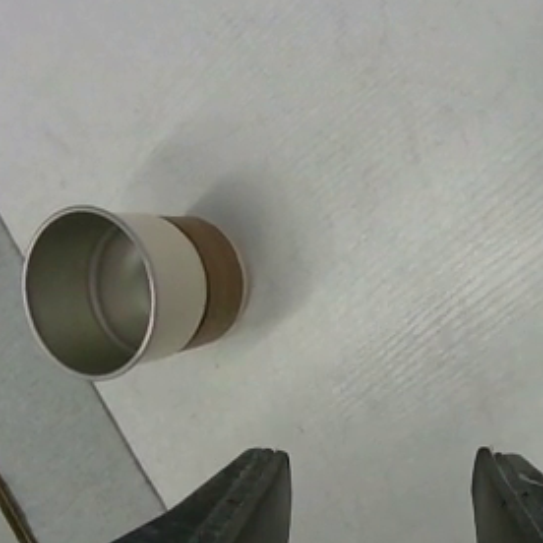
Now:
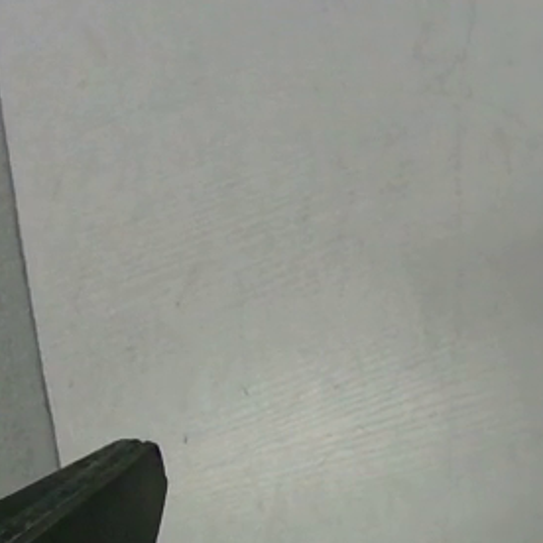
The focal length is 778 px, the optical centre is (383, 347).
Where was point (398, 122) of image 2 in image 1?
[347, 131]
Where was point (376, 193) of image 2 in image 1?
[350, 210]
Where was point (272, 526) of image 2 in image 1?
[364, 540]
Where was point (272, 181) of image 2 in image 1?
[254, 227]
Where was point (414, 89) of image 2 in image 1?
[350, 90]
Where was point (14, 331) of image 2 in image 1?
[98, 425]
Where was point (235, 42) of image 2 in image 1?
[172, 98]
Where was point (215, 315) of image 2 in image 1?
[251, 368]
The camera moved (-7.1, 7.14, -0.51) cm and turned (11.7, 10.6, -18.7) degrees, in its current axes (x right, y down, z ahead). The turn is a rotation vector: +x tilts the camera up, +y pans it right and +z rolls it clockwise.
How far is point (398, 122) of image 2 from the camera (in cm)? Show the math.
In image 1: (347, 131)
Lens distortion: small
Without the rotation = (347, 131) rotated by (-11.7, -10.6, 18.7) degrees = (251, 267)
Parallax in x = 251 - 398 = -147 px
Pixels from centre = 251 - 383 = -132 px
Depth = (focal length × move right - pixels from centre × move ahead) / parallax = (778 × (-7.1) - (-132) × (-0.51)) / (-147) = (-5523.8 - 67.32) / (-147) = -5591.12 / (-147) = 38.0 cm
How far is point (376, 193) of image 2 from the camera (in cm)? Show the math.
In image 1: (350, 210)
Lens distortion: small
Without the rotation = (350, 210) rotated by (-11.7, -10.6, 18.7) degrees = (227, 340)
Parallax in x = 227 - 376 = -149 px
Pixels from centre = 227 - 383 = -156 px
Depth = (focal length × move right - pixels from centre × move ahead) / parallax = (778 × (-7.1) - (-156) × (-0.51)) / (-149) = (-5523.8 - 79.56) / (-149) = -5603.36 / (-149) = 37.6 cm
